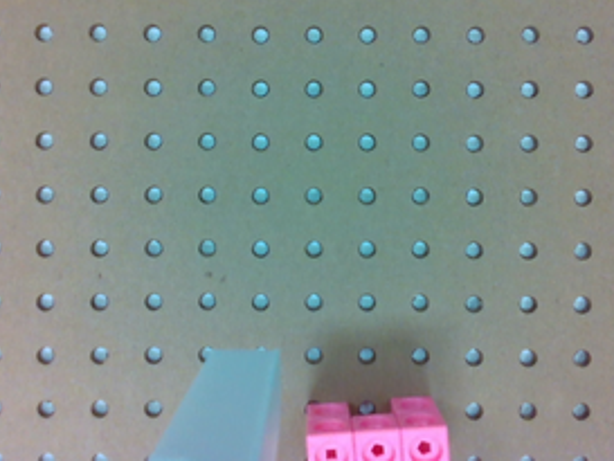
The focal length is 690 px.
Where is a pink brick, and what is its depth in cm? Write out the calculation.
Position in the image: (376, 432)
Opposite edges: (354, 437), (401, 437)
Span in the image = 401 - 354 = 47 px
Actual span: about 1.9 cm
Depth = focal length * actual span / span in the image = 690 * 1.9 / 47 = 27.9 cm
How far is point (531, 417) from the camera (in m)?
0.322
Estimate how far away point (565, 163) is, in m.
0.320
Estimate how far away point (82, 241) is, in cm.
32.1
